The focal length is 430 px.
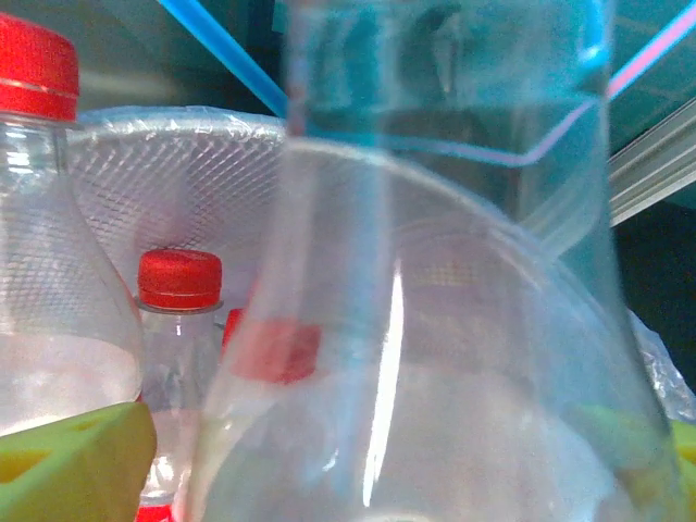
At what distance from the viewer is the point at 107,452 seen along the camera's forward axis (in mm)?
77

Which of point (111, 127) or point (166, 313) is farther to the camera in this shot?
point (166, 313)

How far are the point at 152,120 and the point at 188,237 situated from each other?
5.0cm

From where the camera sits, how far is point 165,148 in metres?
0.121

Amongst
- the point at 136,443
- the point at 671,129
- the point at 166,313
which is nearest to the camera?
the point at 136,443

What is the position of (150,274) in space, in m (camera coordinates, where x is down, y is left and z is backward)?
(0.003, 0.072, -0.153)

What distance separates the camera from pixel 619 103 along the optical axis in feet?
0.968

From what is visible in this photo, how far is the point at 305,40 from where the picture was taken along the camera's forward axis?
237mm

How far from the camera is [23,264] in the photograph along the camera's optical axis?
98 mm

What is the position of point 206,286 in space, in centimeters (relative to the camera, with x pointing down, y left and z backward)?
(0.8, 5.4, -16.0)

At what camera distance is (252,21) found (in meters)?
0.230

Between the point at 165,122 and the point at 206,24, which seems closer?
the point at 165,122

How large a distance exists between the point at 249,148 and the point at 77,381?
0.254ft

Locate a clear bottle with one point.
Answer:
[435, 327]

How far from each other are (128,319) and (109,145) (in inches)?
1.83

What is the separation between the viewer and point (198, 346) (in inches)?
6.53

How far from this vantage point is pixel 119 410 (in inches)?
3.28

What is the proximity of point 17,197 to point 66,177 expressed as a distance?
0.036 ft
